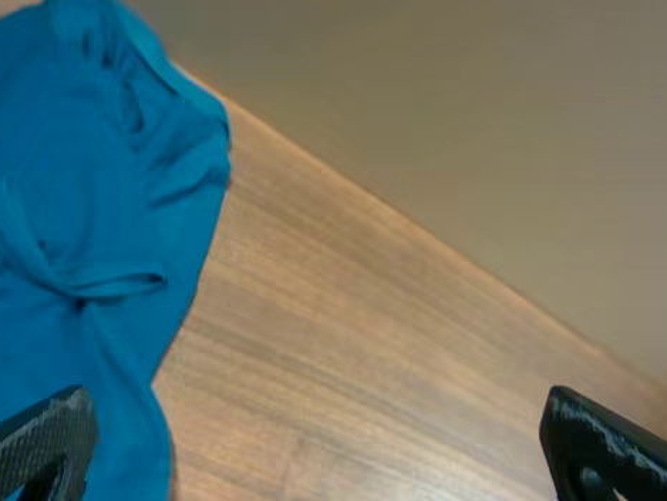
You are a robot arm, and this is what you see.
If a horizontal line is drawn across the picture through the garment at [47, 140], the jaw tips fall below it.
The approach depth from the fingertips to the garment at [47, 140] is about 0.283 m.
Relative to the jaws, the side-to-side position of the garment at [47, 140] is 0.213 m to the left.
